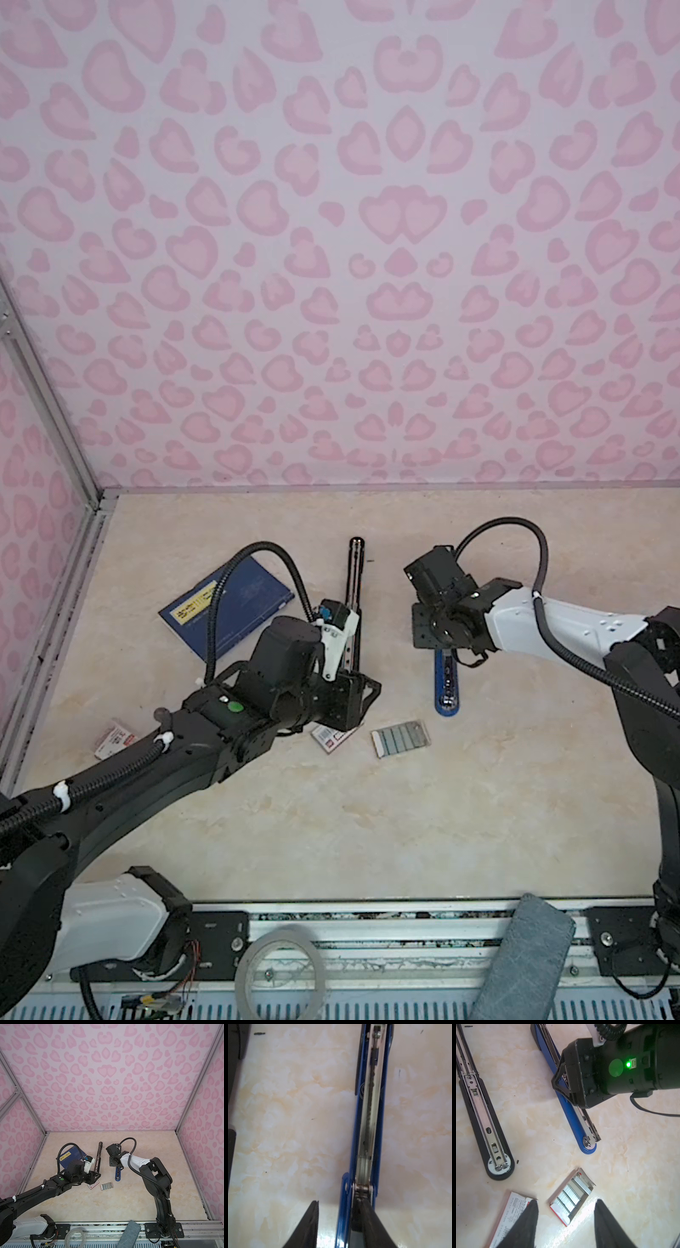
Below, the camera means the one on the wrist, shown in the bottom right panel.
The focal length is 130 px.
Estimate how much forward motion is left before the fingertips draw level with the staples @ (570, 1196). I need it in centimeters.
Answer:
8 cm or so.
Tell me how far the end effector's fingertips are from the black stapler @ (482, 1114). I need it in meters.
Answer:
0.15 m.
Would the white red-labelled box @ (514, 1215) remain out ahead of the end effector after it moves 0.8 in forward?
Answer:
yep
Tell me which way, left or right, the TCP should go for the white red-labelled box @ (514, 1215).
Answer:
Should be left.
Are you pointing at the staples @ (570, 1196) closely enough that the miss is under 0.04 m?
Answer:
nope
